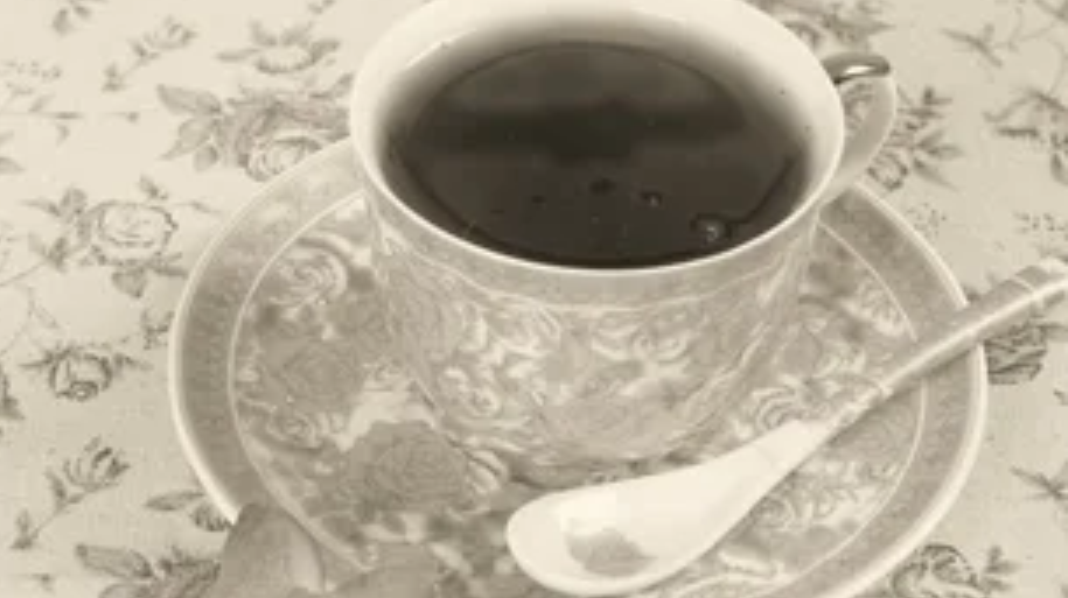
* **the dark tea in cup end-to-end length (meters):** 0.071
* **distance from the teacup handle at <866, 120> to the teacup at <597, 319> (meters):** 0.085
